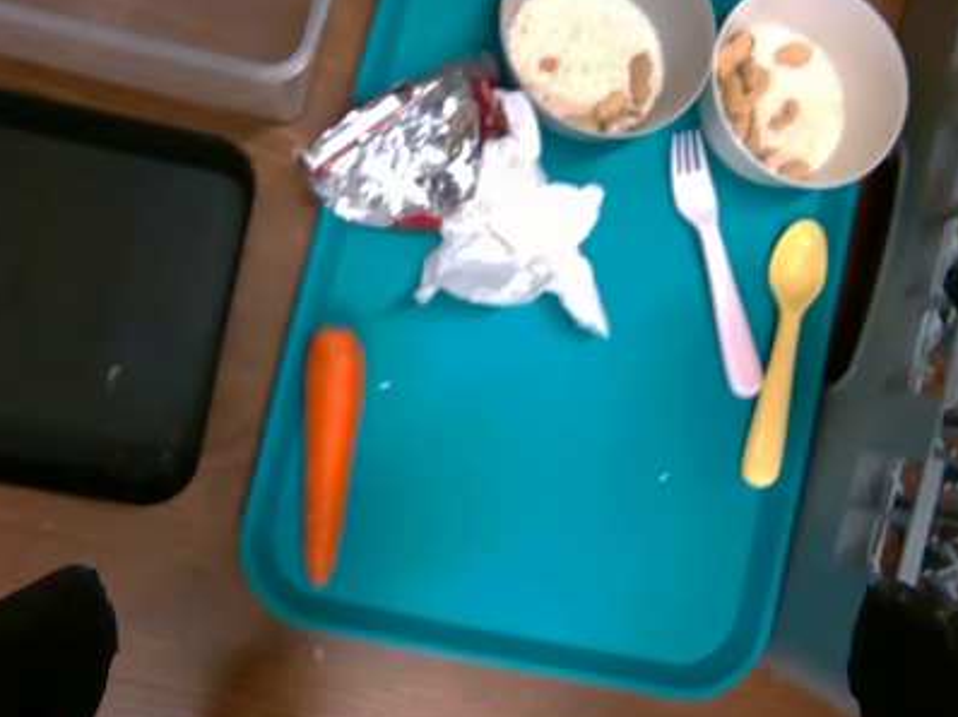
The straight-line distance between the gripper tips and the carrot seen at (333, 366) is 316mm.
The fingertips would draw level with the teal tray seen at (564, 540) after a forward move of 276mm.
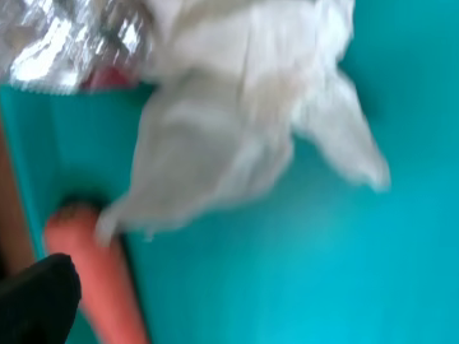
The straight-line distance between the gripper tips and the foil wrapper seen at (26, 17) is 124mm.
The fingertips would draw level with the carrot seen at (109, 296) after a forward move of 80mm.
